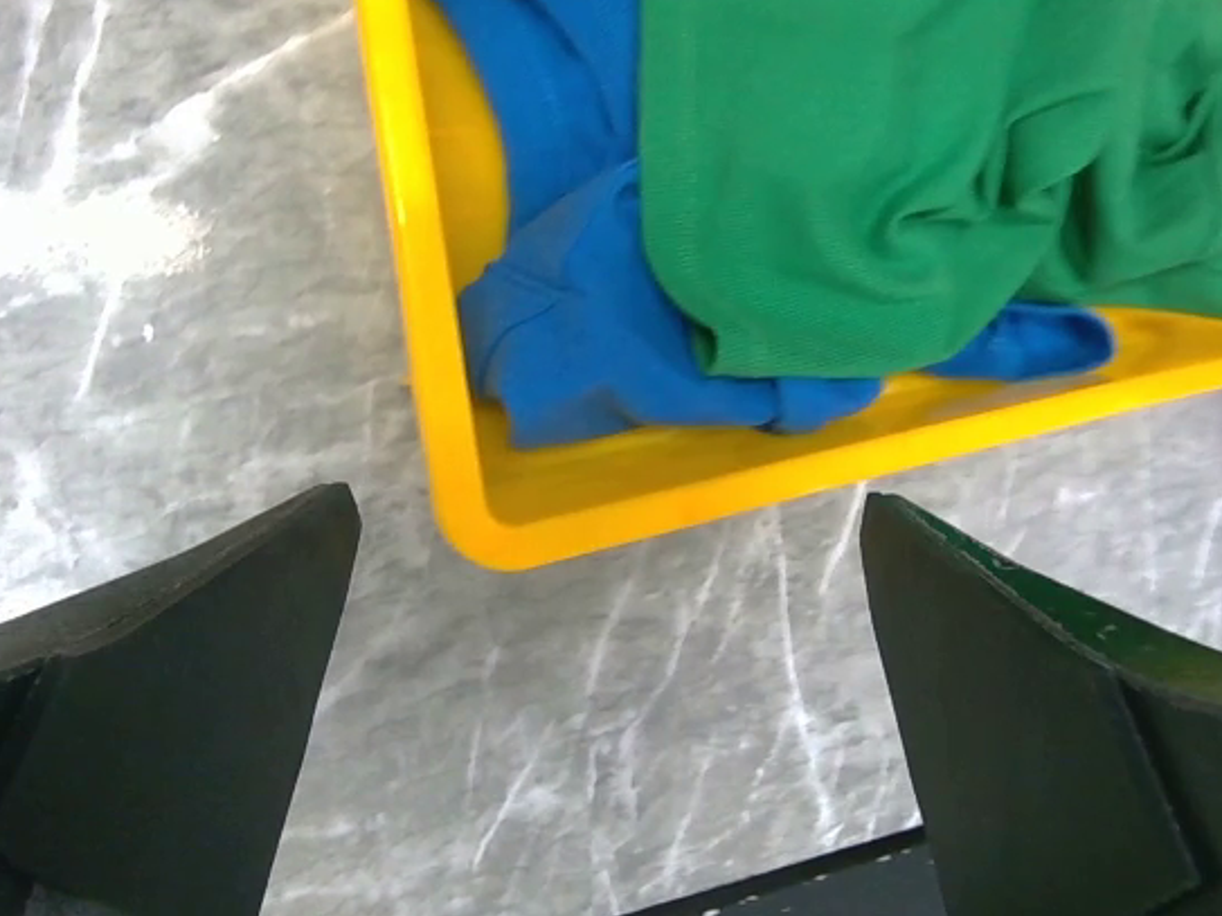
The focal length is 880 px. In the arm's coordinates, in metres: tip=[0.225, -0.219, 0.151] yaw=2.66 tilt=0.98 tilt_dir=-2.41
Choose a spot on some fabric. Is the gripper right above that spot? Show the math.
Fabric: pixel (968, 104)
Going straight down, the gripper lands at: (479, 476)
Offset right in the image ≈ 0.148 m
Offset up in the image ≈ 0.114 m
Image right, in the arm's axes = (cos(yaw), sin(yaw)) = (cos(2.66), sin(2.66)) = (-0.886, 0.463)
Image up, in the arm's axes = (-sin(yaw), cos(yaw)) = (-0.463, -0.886)
Move = offset right × image right + offset up × image up = 0.148 × (-0.886, 0.463) + 0.114 × (-0.463, -0.886) = (-0.184, -0.032) m
New position = tip + move = (0.225, -0.219) + (-0.184, -0.032) = (0.041, -0.251) m
Length of the move = √((-0.184)² + (-0.032)²) = 0.187 m
Lined up (within 0.02 m)? 0.187 ≥ 0.02, so no
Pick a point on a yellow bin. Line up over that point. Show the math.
Yellow bin: pixel (518, 509)
Going straight down, the gripper lands at: (479, 476)
Offset right in the image ≈ 0.013 m
Offset up in the image ≈ -0.009 m
Image right, in the arm's axes = (cos(yaw), sin(yaw)) = (cos(2.66), sin(2.66)) = (-0.886, 0.463)
Image up, in the arm's axes = (-sin(yaw), cos(yaw)) = (-0.463, -0.886)
Move = offset right × image right + offset up × image up = 0.013 × (-0.886, 0.463) + (-0.009) × (-0.463, -0.886) = (-0.007, 0.014) m
New position = tip + move = (0.225, -0.219) + (-0.007, 0.014) = (0.218, -0.205) m
Length of the move = √((-0.007)² + 0.014²) = 0.016 m
Lined up to begin with (within 0.02 m)? 0.016 < 0.02, so yes
